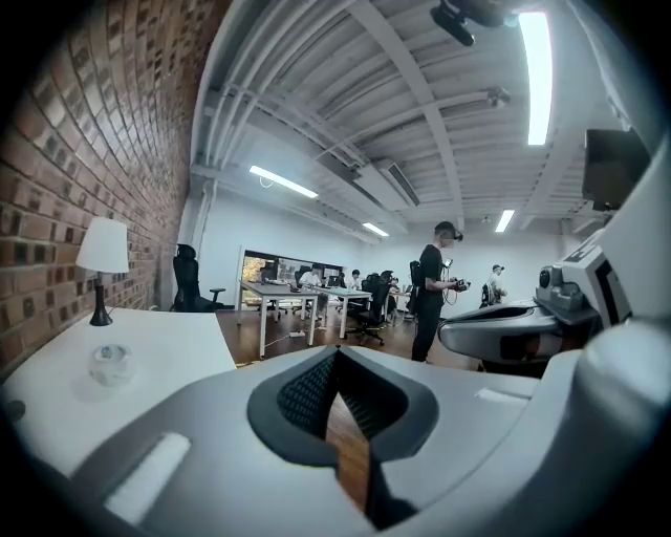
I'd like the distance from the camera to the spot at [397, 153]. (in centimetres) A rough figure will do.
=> Its depth is about 198 cm.
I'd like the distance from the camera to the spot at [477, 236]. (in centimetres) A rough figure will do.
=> Its depth is about 333 cm.
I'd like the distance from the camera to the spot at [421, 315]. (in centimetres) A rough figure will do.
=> Its depth is about 142 cm.
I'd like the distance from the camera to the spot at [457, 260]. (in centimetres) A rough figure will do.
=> Its depth is about 365 cm.
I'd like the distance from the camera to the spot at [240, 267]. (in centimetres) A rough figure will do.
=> Its depth is about 302 cm.
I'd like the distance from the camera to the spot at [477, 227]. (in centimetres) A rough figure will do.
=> Its depth is about 333 cm.
